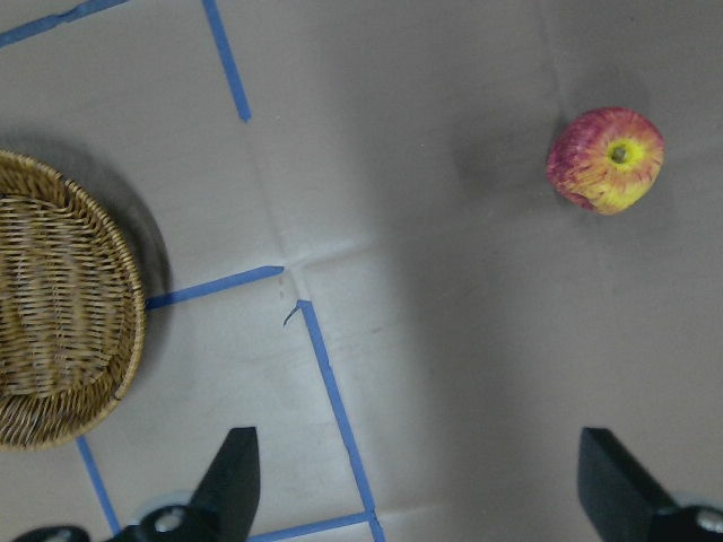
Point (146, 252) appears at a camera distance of 17 inches.
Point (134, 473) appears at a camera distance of 18 inches.
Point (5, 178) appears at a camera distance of 16 inches.
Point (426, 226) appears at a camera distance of 16 inches.
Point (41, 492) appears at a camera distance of 19 inches.
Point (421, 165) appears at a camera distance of 16 inches.
